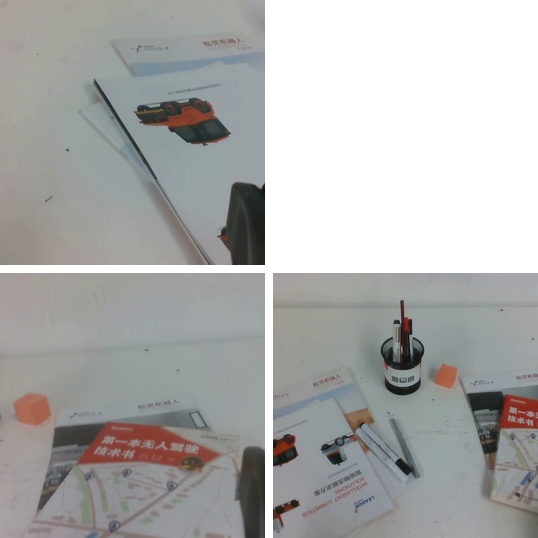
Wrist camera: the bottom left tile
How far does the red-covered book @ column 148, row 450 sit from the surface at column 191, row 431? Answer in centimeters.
6.0 cm

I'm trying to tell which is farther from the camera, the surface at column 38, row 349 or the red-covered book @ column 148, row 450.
the surface at column 38, row 349

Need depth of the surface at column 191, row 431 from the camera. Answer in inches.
15.6 in

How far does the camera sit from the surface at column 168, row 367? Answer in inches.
24.2 in

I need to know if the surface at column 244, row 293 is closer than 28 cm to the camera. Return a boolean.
false

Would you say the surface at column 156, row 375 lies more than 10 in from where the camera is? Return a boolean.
true

